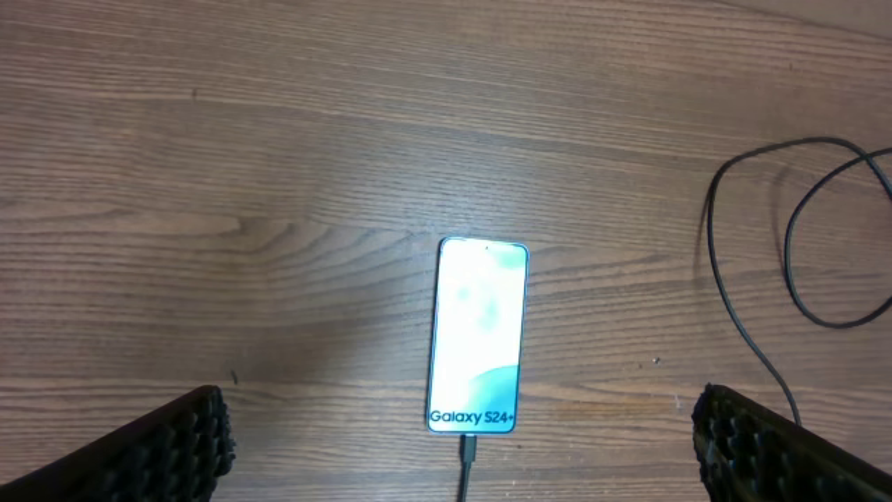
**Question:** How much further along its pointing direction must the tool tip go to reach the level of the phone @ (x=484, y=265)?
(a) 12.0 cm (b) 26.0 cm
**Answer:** b

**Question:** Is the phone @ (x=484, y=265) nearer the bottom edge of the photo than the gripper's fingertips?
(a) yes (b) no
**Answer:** b

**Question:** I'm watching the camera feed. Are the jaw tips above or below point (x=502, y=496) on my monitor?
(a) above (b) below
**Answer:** a

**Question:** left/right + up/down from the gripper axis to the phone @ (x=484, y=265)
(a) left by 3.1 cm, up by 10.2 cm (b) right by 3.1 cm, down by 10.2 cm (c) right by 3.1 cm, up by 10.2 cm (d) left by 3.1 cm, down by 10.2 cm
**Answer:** b

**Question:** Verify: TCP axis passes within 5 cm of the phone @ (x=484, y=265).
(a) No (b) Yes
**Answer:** a

